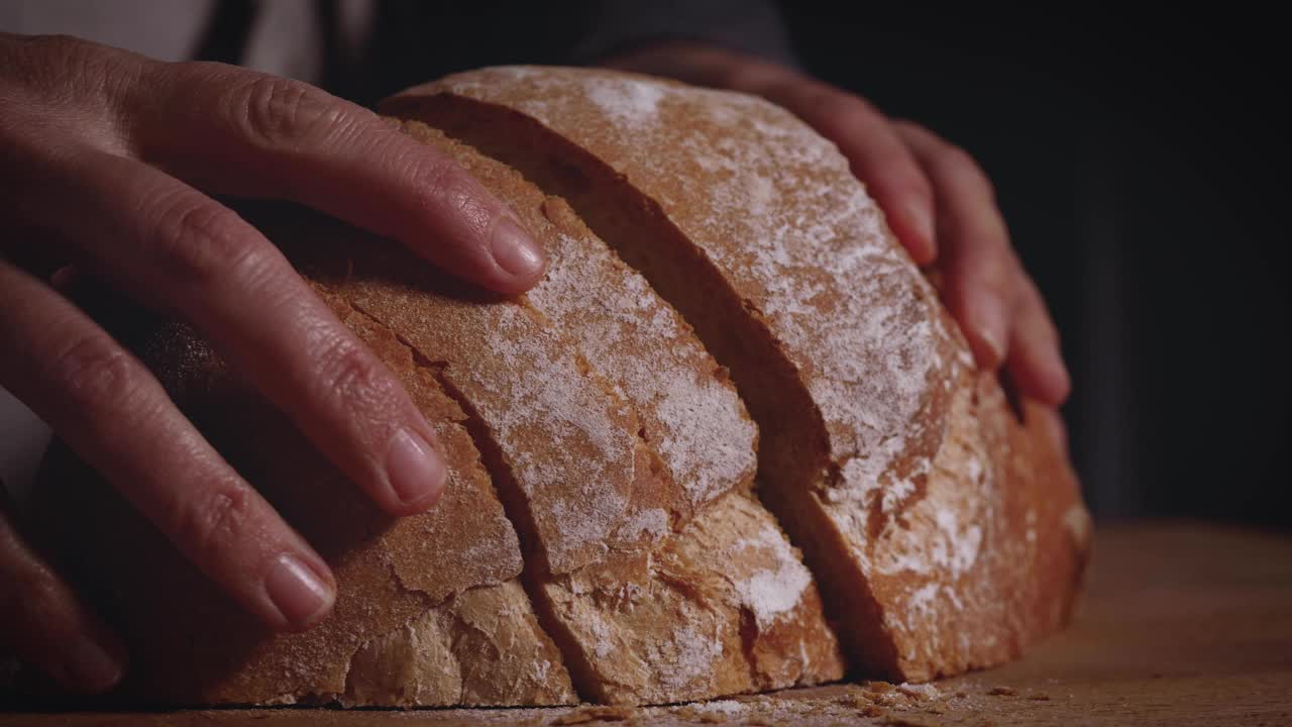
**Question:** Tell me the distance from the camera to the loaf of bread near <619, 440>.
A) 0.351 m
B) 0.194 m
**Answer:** A)

